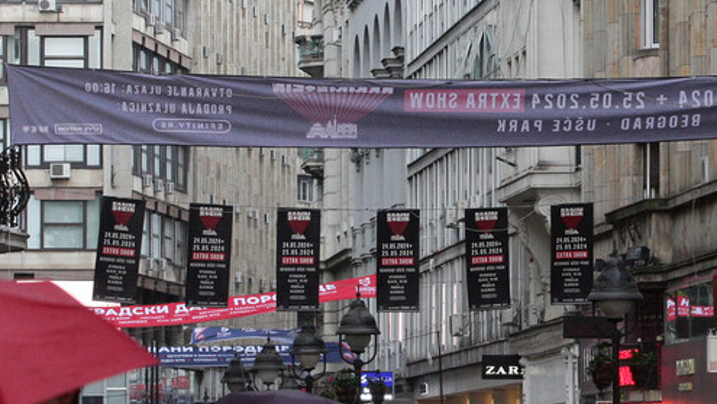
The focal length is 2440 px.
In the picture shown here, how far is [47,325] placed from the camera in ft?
24.2

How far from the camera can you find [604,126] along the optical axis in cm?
1943

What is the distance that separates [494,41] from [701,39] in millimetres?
19732

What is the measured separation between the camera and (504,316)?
6621cm

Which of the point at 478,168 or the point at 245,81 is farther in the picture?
the point at 478,168

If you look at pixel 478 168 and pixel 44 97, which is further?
pixel 478 168

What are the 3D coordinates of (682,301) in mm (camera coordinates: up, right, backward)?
(-1914, 6216, -46558)

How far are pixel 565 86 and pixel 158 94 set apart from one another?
3215 mm

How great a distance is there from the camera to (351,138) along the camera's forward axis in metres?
19.5

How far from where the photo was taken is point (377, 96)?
19.4 metres

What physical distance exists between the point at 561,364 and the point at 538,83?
132ft

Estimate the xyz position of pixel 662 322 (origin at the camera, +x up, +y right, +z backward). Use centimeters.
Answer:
(-246, 621, -4965)

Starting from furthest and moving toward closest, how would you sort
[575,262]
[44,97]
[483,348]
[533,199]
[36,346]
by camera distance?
[483,348]
[533,199]
[575,262]
[44,97]
[36,346]

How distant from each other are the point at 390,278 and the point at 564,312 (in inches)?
304

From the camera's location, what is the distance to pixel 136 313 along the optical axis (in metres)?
68.5

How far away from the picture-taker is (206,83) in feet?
63.5

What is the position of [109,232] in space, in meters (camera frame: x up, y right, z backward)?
(-0.57, -4.64, -46.08)

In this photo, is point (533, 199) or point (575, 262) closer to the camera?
point (575, 262)

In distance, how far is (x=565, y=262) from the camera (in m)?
46.3

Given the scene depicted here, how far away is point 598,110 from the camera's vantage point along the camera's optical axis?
1940cm

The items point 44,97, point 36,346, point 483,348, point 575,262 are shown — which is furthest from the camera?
point 483,348

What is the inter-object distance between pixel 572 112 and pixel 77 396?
12226 mm

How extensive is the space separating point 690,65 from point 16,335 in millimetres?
39641
